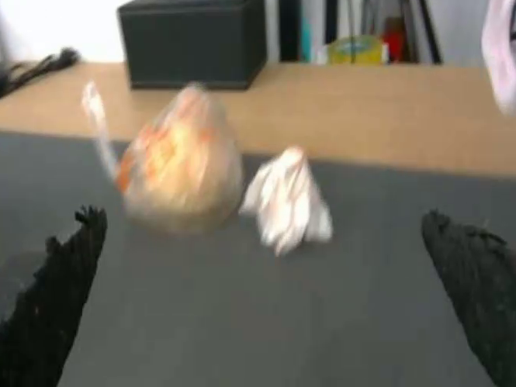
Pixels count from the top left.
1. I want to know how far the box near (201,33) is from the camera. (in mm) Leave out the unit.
533
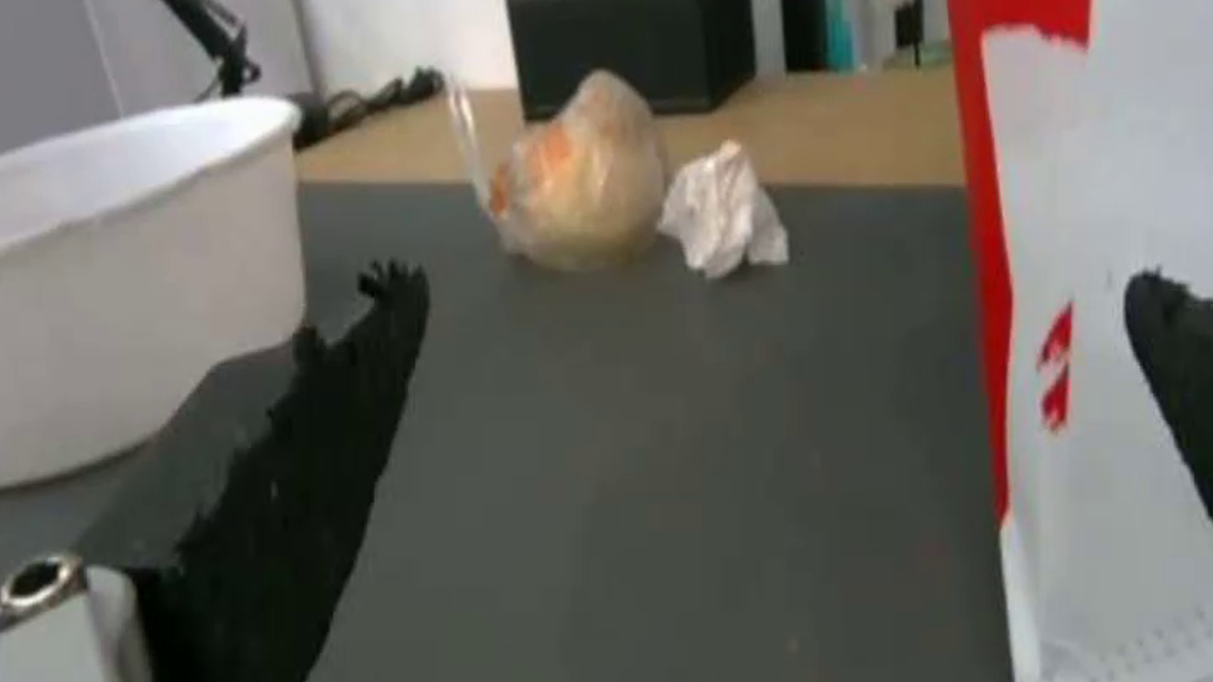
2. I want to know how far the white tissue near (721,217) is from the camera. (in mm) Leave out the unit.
454
